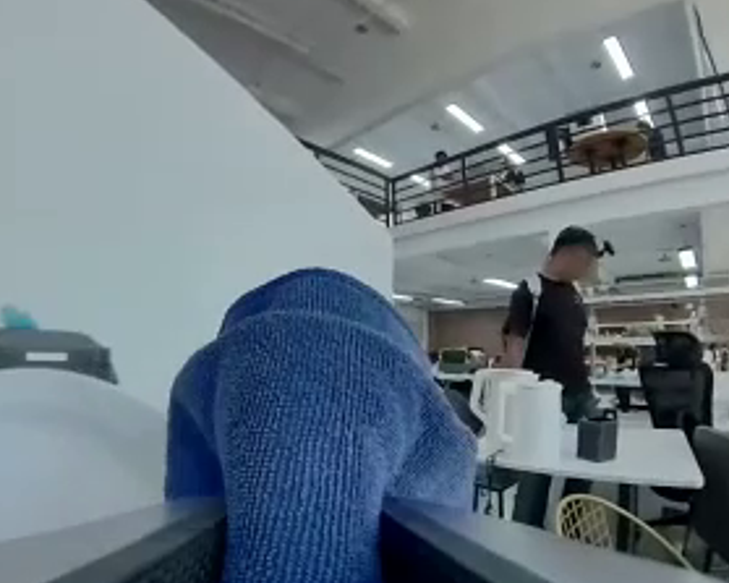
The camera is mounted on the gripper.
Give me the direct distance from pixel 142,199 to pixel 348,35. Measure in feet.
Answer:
18.2
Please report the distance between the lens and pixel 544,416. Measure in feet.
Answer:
3.5
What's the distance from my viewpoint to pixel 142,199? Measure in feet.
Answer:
6.4
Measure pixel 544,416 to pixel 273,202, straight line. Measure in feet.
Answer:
7.1
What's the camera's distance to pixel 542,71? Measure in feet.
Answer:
18.8
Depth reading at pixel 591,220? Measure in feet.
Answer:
13.0
